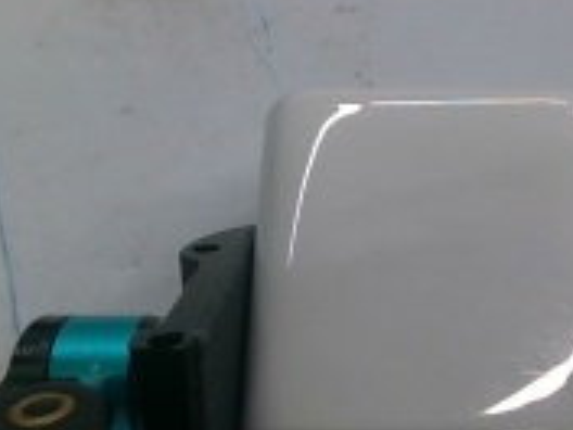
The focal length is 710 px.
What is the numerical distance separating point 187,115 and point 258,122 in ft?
0.044

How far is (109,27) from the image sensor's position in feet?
0.488

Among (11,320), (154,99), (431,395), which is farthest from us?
(154,99)

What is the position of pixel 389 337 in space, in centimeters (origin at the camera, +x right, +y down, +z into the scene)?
(1.1, 1.3, 7.3)

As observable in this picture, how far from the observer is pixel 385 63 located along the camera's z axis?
0.137 m

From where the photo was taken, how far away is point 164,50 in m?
0.144

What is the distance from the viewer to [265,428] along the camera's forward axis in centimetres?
7.1

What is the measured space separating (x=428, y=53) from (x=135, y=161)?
5.9 cm

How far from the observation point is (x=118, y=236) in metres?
0.123

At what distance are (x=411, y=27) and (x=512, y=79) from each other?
0.023 metres

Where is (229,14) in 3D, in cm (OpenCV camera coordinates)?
(-1.1, -4.0, 14.7)

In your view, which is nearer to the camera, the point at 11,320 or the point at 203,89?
the point at 11,320

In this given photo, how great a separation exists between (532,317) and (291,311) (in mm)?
26

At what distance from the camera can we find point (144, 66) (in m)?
0.142

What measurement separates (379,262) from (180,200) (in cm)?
5.7

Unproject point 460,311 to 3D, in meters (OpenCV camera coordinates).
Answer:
(0.019, 0.010, 0.073)

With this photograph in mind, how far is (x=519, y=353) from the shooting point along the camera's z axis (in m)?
0.071

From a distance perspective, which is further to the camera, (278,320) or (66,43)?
(66,43)

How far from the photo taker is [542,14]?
5.51 inches

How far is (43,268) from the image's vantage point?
12.1 centimetres

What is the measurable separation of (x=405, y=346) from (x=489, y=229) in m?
0.017

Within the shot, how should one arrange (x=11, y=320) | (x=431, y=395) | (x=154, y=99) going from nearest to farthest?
(x=431, y=395) < (x=11, y=320) < (x=154, y=99)

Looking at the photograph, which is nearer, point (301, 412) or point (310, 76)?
point (301, 412)
